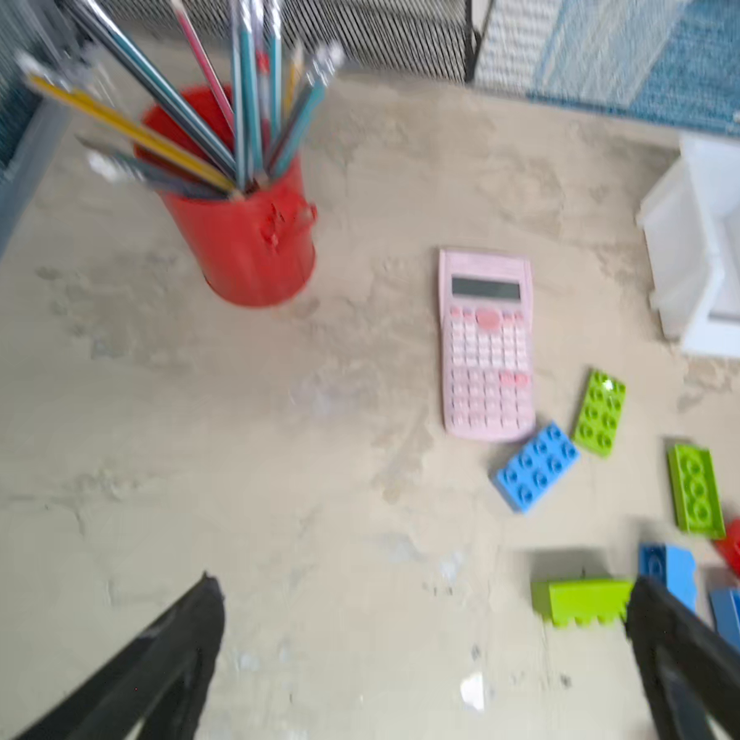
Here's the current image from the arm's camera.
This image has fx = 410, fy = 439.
- If the camera image were accidentally flipped horizontally twice, which side of the gripper would the pink calculator be on, right or left?
- Right
- If this photo were printed on thin paper and viewed from the printed side, on which side would the blue lego located at (541, 464) be: right or left?
- Right
- If grasping right here misses the pink calculator, was the gripper too far to the right or left in the camera view?
- Left
- Which horizontal direction in the image must a gripper holding the blue brick located at (664, 561) go to deliver it to the blue lego located at (541, 464), right or left?
- Left
